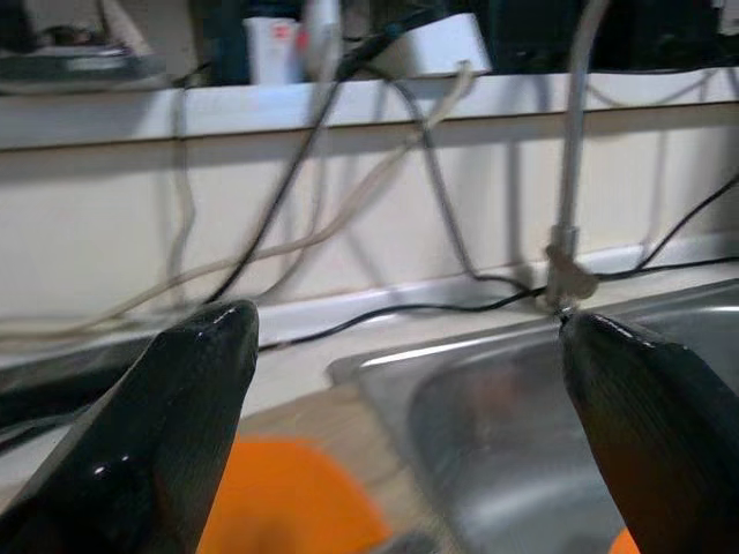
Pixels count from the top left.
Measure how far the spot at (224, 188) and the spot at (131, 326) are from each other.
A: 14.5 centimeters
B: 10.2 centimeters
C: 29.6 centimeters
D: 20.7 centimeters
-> A
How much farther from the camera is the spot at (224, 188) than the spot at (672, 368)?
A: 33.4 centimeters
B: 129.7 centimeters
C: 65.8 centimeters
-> A
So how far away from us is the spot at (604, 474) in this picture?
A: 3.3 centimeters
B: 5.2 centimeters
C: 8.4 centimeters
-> C
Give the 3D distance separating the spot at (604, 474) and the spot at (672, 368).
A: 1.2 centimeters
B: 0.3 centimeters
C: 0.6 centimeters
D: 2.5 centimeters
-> D
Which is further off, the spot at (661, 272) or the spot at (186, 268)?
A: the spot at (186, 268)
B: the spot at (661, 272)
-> B
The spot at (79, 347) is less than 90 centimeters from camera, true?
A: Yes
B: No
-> A
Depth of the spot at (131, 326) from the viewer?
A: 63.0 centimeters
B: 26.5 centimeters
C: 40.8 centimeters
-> C
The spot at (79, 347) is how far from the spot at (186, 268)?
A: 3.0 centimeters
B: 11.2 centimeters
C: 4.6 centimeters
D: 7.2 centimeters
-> B
